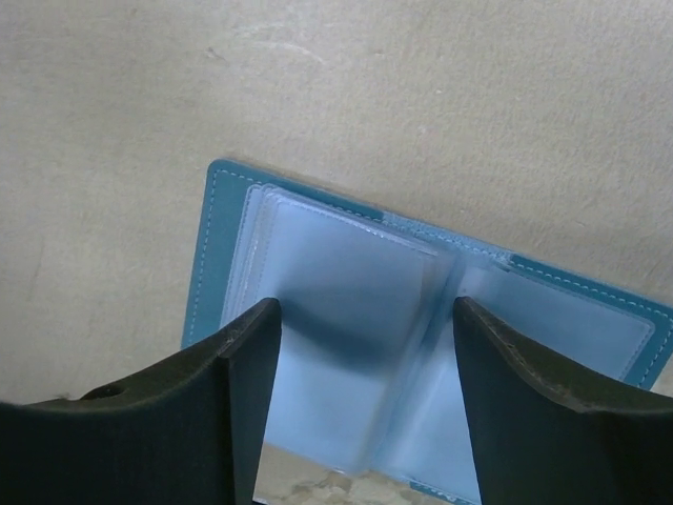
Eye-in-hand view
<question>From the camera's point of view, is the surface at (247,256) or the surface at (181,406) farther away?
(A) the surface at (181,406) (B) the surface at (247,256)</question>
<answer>(B)</answer>
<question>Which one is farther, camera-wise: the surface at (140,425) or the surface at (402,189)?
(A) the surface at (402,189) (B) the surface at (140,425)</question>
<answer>(A)</answer>
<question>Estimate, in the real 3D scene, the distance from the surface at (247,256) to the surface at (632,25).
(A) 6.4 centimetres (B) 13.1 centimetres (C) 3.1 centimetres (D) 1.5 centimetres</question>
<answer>(B)</answer>
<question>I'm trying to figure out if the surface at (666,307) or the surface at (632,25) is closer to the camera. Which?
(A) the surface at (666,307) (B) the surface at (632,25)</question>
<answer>(B)</answer>
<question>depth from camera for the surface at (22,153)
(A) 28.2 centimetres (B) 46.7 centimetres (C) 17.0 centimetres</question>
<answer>(C)</answer>
